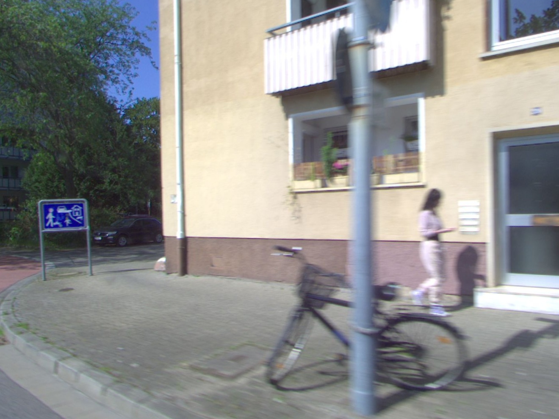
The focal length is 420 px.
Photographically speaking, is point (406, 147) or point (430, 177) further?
point (406, 147)

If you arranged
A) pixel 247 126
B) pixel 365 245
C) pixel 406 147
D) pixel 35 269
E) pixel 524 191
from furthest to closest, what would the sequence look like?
pixel 35 269
pixel 247 126
pixel 406 147
pixel 524 191
pixel 365 245

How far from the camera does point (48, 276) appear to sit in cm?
1094

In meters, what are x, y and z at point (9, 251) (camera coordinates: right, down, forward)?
(-12.37, 1.85, 20.43)

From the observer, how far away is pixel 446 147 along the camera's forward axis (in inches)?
241

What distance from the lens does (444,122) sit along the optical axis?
6156mm

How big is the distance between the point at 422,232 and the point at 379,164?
163 centimetres

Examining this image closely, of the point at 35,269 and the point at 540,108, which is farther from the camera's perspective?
the point at 35,269

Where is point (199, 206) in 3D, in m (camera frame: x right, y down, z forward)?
(-1.74, -0.06, 9.39)

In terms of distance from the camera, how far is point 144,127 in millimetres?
51538

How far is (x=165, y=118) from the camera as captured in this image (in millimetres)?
10074

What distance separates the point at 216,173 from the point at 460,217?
202 inches

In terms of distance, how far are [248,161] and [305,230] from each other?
1.89m

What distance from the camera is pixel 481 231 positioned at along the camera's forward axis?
19.1 feet

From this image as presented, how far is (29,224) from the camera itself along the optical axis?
23.7m

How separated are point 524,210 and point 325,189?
13.4 ft

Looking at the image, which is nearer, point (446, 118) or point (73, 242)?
point (446, 118)

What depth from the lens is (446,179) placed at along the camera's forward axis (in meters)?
6.12

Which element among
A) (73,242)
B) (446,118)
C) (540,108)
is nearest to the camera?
(540,108)

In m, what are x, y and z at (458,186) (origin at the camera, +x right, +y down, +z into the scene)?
(2.69, -0.34, 6.02)

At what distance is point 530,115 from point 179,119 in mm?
7089

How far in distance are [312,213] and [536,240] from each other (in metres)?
3.65

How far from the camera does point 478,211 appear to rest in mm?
5855
